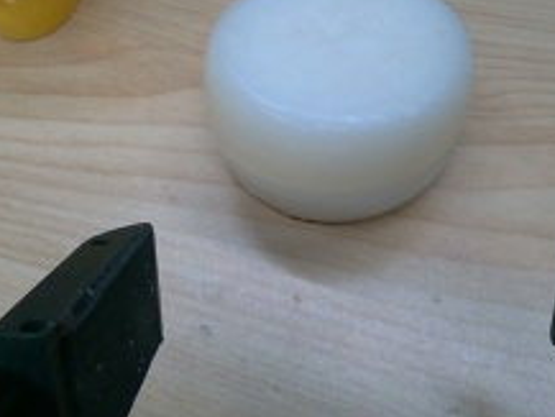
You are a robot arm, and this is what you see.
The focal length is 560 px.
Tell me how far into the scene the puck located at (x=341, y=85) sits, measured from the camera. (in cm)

12.3

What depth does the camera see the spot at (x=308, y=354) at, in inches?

5.0

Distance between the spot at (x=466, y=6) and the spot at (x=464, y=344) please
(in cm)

12.7

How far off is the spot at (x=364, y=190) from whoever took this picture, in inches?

5.1

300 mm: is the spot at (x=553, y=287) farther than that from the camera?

no

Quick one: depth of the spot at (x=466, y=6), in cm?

19.5

